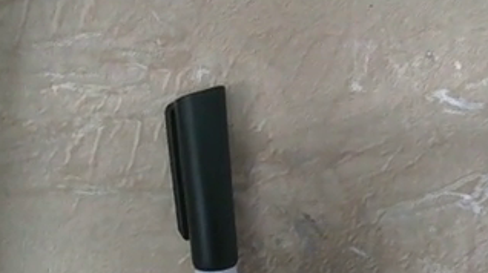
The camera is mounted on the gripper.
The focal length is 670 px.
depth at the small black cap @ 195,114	6 in.
